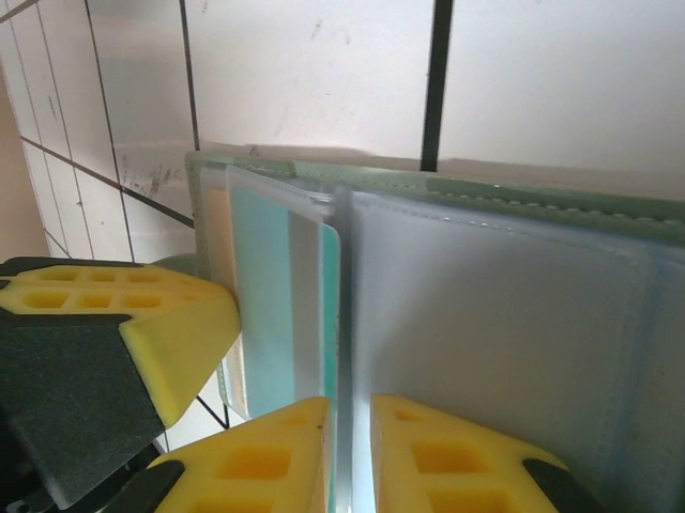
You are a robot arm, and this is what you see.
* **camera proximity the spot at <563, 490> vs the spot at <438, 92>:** the spot at <563, 490>
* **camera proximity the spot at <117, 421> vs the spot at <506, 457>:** the spot at <506, 457>
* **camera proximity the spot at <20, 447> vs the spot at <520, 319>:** the spot at <520, 319>
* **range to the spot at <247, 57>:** 11.5 cm
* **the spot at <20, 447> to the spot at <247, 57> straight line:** 11.9 cm
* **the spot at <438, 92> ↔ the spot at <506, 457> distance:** 6.2 cm
